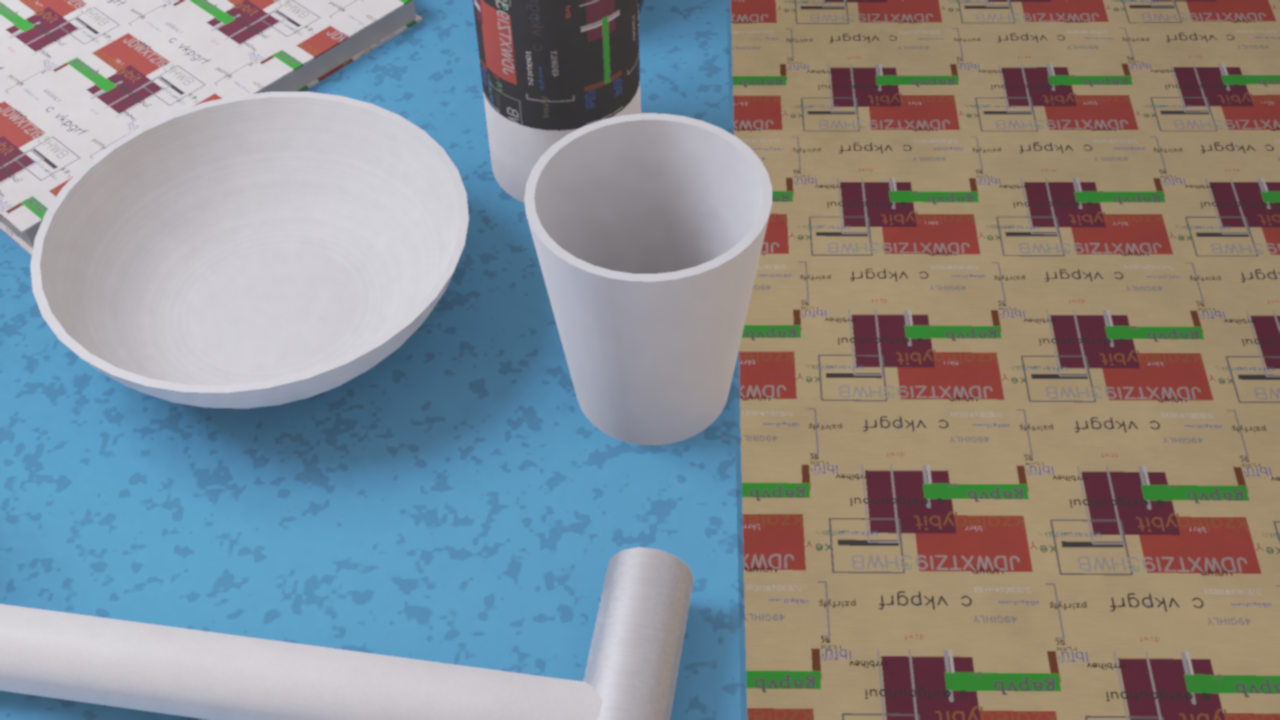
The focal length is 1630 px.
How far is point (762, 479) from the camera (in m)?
1.318
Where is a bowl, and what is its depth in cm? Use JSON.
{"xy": [251, 248], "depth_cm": 61.4}
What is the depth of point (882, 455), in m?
1.331
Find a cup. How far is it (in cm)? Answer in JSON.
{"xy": [649, 222], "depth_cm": 55.3}
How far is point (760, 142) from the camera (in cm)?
159.4
